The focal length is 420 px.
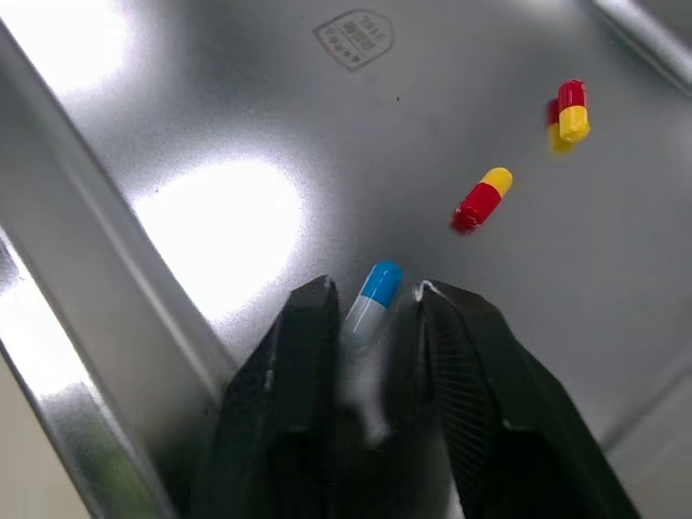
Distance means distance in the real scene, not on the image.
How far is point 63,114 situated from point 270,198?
62 mm

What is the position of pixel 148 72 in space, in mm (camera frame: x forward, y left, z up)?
(121, 58, 54)

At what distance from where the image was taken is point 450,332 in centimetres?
8.0

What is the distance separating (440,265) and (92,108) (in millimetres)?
104

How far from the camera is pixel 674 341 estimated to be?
111 millimetres

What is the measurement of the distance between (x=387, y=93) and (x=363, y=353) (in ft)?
0.261

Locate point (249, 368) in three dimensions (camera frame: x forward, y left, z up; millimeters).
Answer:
(68, 16, -17)

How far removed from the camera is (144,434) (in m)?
0.083

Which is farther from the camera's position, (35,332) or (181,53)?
(181,53)

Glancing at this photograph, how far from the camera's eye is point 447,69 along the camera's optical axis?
0.136 metres

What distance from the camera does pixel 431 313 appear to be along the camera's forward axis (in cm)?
9.4

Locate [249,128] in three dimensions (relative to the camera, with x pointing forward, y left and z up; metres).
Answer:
(0.120, 0.028, 0.038)

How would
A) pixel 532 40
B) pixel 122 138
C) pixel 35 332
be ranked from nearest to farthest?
1. pixel 35 332
2. pixel 122 138
3. pixel 532 40

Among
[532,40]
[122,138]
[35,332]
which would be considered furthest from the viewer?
[532,40]

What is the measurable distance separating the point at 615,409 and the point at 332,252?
0.081 metres

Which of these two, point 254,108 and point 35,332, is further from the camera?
point 254,108

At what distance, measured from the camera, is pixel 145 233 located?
0.105 m

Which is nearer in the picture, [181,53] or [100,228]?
[100,228]

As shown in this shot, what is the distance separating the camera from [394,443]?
95 mm

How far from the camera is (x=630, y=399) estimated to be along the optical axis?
10.5cm

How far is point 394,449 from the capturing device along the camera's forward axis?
9.5 cm

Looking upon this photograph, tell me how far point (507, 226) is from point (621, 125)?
0.184 ft

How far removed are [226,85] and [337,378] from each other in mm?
90
